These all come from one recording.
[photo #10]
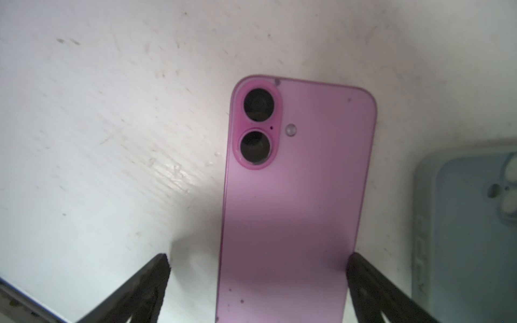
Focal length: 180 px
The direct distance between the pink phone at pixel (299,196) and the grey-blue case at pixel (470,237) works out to 104 mm.
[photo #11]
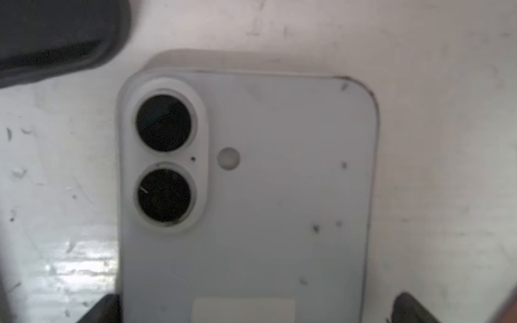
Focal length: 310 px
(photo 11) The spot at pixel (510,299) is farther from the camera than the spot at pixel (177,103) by 33 mm.
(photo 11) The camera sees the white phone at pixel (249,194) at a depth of 84 mm.
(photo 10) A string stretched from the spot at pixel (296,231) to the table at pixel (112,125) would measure 106 mm.
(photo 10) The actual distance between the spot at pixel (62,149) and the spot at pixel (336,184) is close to 139 mm.
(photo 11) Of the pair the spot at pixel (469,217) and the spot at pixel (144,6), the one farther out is the spot at pixel (469,217).
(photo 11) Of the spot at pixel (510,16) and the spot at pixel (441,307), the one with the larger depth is the spot at pixel (441,307).
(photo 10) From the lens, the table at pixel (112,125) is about 88 mm away.
